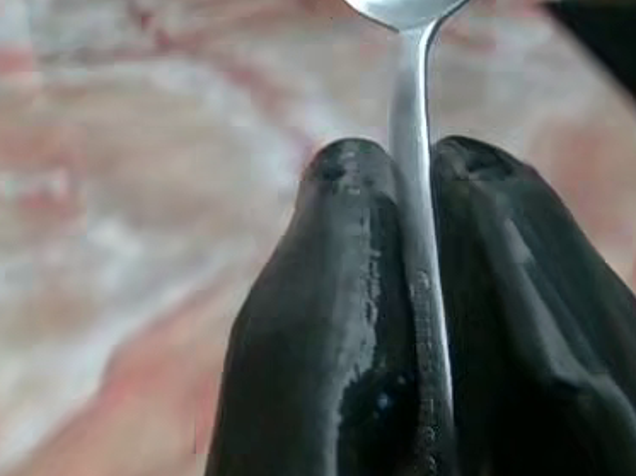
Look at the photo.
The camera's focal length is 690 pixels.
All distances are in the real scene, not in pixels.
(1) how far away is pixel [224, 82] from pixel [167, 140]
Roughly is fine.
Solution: They're about 3in apart.
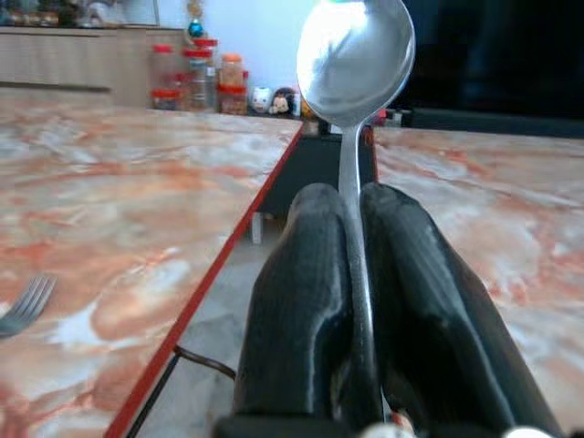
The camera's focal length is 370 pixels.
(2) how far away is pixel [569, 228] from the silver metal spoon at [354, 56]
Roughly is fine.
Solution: They're about 16in apart.
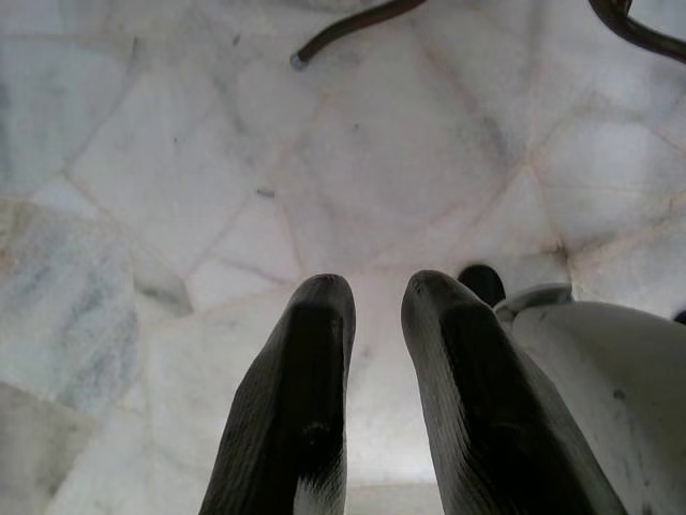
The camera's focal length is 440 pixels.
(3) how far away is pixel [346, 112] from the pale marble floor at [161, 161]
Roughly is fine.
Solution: They're about 14in apart.
